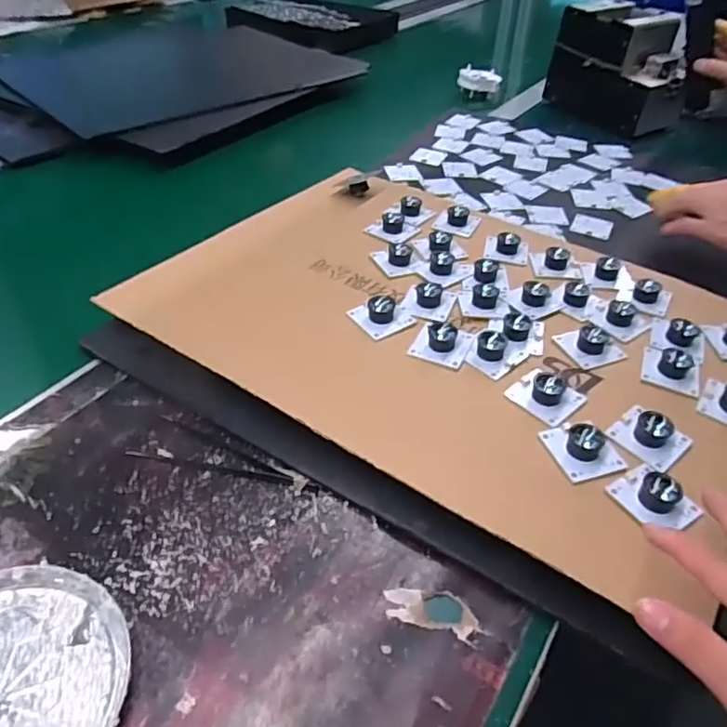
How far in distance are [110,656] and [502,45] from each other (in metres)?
2.38

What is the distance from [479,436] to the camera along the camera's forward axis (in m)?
0.45

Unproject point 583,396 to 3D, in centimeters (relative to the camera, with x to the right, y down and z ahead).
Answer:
(15.9, 2.4, 44.0)

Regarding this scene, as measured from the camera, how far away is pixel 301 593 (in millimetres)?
350

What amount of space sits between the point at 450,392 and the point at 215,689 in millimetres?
250

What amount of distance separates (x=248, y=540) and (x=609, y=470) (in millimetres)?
231

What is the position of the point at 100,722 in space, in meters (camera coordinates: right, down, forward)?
(-0.127, 0.174, 0.294)

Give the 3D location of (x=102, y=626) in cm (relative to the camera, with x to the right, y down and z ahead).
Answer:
(-14.2, 14.3, 33.1)

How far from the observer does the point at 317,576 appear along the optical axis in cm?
35.9

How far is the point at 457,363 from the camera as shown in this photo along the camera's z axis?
0.46 m

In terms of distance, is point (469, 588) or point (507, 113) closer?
point (469, 588)

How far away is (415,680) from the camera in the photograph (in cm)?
31.8

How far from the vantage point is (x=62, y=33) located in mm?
1332

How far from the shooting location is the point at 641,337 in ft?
1.62

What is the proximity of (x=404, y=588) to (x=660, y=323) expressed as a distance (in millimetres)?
315

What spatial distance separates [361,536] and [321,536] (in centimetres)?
2.5

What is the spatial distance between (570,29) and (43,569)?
1.00 metres

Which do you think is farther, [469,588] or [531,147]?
[531,147]

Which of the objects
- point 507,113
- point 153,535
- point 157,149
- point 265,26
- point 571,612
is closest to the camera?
point 571,612

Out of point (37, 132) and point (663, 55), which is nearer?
point (37, 132)

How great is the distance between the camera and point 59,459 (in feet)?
1.36

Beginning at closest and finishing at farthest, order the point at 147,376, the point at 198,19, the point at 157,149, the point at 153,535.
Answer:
the point at 153,535 < the point at 147,376 < the point at 157,149 < the point at 198,19

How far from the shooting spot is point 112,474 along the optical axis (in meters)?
0.41
